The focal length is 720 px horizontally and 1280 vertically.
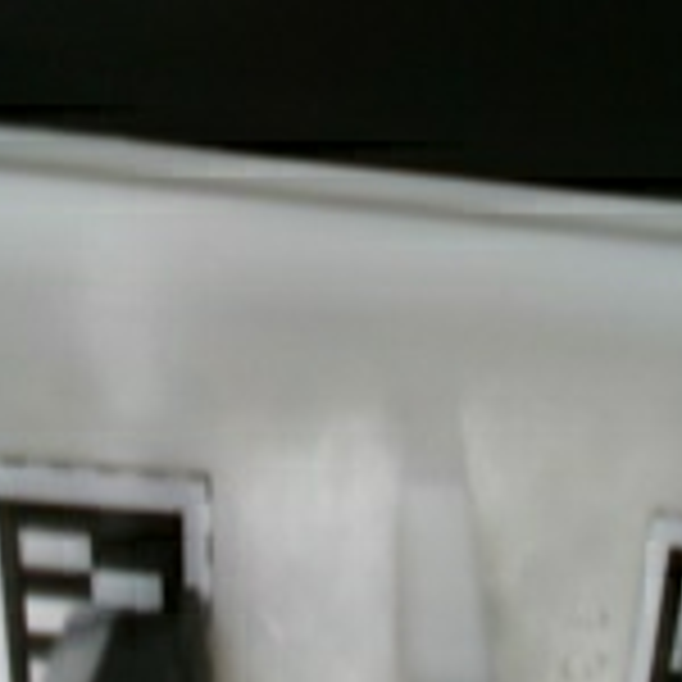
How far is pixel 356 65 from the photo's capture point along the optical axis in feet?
0.265

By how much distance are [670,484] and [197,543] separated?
0.175ft

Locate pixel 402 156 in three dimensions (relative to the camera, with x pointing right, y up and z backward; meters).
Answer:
(0.007, 0.012, -0.083)

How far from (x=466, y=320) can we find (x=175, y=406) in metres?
0.030

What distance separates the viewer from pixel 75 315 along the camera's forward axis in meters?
0.071

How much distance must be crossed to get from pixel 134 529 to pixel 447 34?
0.045 meters

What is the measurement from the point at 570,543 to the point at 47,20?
0.223 feet

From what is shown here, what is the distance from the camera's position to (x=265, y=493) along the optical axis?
75 millimetres

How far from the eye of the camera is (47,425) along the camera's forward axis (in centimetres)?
7.4

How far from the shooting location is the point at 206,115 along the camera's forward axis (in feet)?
0.272

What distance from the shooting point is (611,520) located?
8.3 cm

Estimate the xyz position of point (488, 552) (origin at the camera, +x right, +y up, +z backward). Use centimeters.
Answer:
(1.7, -1.4, -8.4)

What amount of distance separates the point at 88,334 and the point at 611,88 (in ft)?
0.191

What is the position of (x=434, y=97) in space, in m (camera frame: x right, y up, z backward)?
(0.011, 0.016, -0.081)

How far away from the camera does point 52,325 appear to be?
0.072m

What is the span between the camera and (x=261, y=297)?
2.77 inches

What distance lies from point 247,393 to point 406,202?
0.063ft

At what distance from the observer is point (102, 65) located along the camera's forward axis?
3.22 inches
